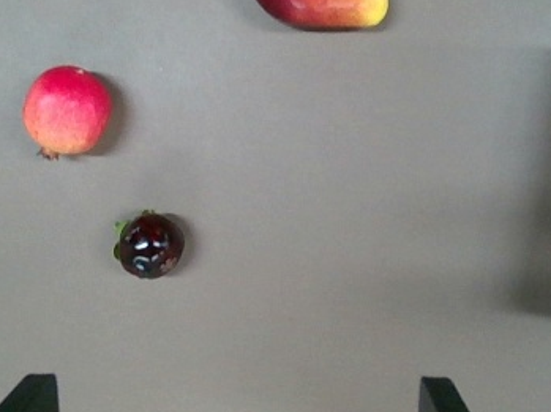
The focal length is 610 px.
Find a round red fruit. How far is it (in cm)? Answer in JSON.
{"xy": [67, 111], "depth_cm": 52.2}
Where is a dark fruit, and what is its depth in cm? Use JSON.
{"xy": [150, 240], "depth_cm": 54.9}
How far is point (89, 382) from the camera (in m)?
0.614
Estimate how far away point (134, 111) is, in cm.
58.7
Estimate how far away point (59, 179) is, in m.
0.597
